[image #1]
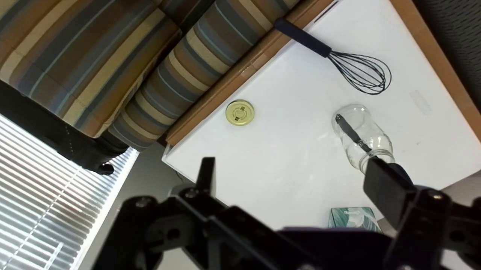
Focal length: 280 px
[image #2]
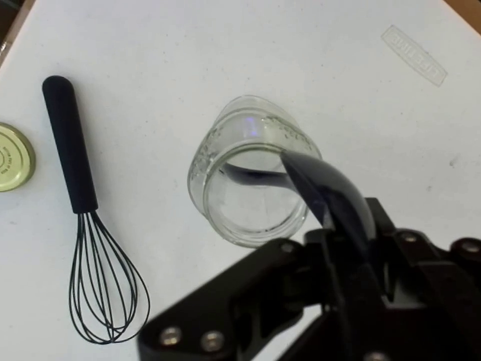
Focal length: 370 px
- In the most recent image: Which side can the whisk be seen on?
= left
